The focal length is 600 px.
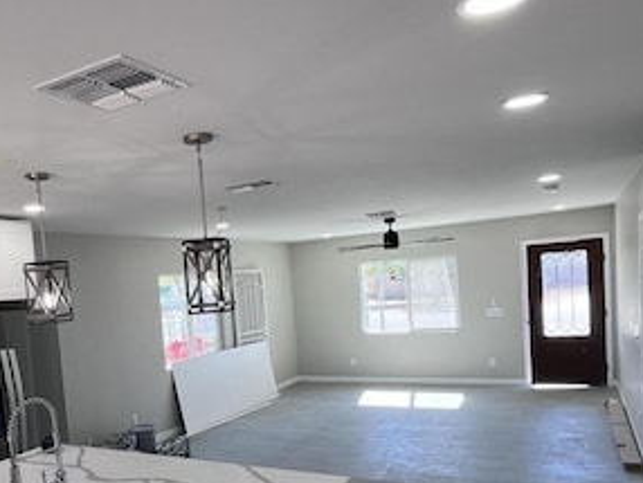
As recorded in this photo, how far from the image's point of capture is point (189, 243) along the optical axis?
243 cm

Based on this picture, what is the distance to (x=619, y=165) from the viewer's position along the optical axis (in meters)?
4.99

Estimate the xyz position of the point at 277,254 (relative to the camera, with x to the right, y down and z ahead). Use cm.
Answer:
(-78, 27, 988)

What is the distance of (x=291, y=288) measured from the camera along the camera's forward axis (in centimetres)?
1025

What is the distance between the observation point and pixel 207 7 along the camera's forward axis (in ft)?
4.87

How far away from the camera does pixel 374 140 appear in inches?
124

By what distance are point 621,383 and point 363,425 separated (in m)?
2.95

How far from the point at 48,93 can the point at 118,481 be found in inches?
68.3

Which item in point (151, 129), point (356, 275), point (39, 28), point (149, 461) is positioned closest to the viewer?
point (39, 28)

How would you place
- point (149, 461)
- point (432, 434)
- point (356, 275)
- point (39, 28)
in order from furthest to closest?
point (356, 275) → point (432, 434) → point (149, 461) → point (39, 28)

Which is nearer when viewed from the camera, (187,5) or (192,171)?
(187,5)

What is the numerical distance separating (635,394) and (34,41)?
20.3 feet

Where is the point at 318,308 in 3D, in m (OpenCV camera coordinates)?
(-0.14, 1.16, 10.12)

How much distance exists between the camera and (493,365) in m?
9.20

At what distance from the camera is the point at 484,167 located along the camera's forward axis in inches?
174

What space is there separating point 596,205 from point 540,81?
261 inches

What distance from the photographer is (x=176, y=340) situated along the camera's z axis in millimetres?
7216

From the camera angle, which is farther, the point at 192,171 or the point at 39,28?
the point at 192,171

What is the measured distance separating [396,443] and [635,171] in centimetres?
314

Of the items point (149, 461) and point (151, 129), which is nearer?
point (151, 129)

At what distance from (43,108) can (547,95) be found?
193 centimetres

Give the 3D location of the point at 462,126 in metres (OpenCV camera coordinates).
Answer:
(0.59, -0.49, 3.10)

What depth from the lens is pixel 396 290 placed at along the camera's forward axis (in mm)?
9713
